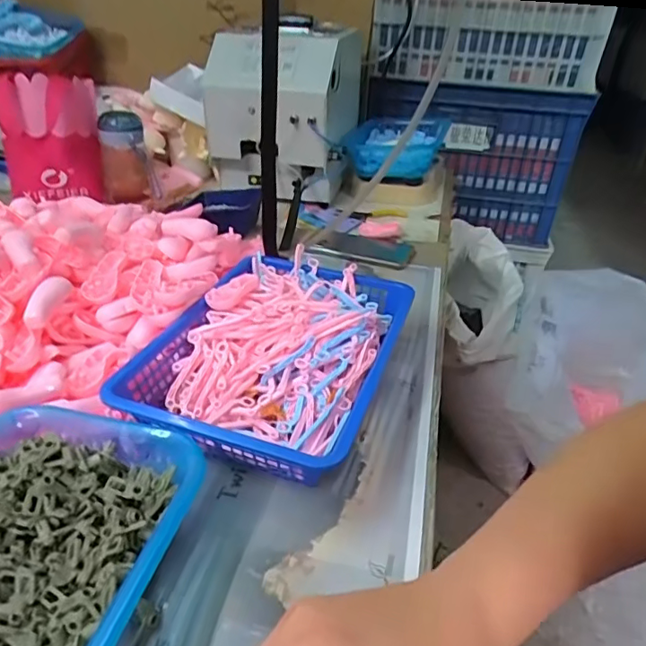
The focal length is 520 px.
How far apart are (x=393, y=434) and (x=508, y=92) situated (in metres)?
0.960

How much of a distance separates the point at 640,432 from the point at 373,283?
337mm

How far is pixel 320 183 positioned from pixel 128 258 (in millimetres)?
417

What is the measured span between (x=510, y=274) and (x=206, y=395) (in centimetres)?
85.8

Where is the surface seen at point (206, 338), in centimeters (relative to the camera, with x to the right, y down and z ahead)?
(-11.5, 1.5, 51.7)

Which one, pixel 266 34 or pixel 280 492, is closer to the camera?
pixel 280 492

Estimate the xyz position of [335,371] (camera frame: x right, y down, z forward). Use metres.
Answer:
(0.012, 0.047, 0.509)

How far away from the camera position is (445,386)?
126.9 centimetres

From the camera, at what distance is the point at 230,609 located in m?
0.346

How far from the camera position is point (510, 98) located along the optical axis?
3.764 feet

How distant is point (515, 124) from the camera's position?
1.207 m

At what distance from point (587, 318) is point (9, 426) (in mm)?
1082

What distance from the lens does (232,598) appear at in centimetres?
35.2

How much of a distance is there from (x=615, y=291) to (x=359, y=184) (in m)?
0.549

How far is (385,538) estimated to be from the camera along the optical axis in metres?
0.396

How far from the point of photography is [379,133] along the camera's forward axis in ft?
3.374

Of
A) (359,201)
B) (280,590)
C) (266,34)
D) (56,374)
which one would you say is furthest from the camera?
(359,201)

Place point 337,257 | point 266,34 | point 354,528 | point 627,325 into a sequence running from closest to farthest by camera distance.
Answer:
point 354,528, point 266,34, point 337,257, point 627,325

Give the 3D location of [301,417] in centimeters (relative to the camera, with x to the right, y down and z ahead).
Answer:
(-2.0, 8.5, 46.8)

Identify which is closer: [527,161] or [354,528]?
[354,528]

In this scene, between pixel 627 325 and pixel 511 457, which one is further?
pixel 511 457

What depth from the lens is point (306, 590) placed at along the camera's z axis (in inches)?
14.12

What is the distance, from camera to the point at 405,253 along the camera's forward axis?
2.716ft
